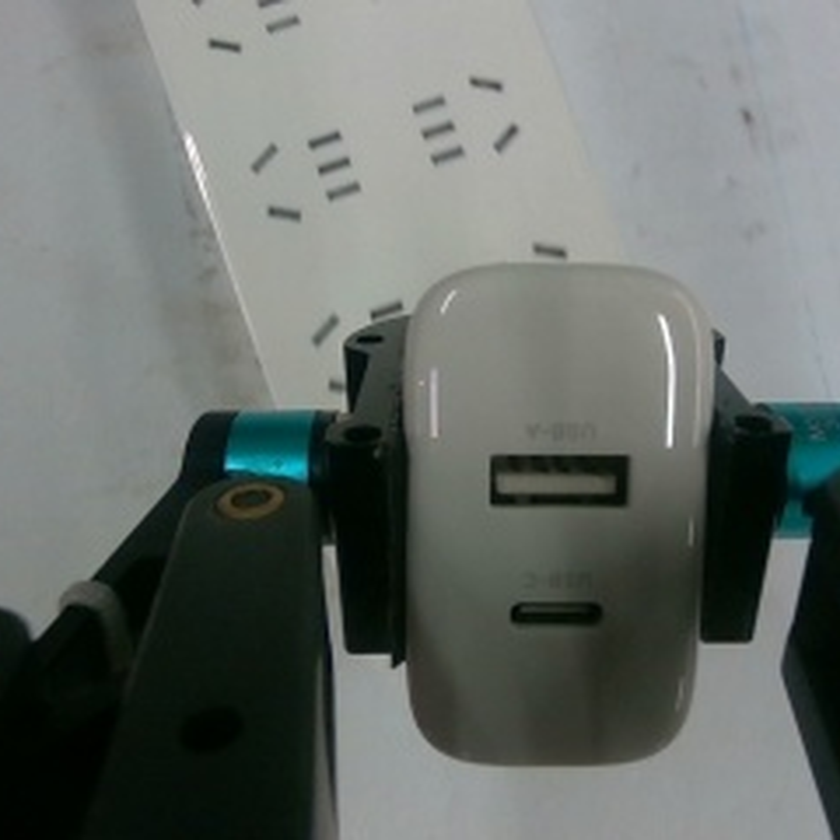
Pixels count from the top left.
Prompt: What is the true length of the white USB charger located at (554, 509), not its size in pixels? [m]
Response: 0.062 meters

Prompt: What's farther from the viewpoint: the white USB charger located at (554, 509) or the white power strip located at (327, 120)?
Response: The white power strip

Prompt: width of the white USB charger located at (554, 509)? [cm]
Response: 3.5 centimeters

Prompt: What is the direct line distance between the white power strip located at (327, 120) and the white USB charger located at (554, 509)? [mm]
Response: 123 millimeters

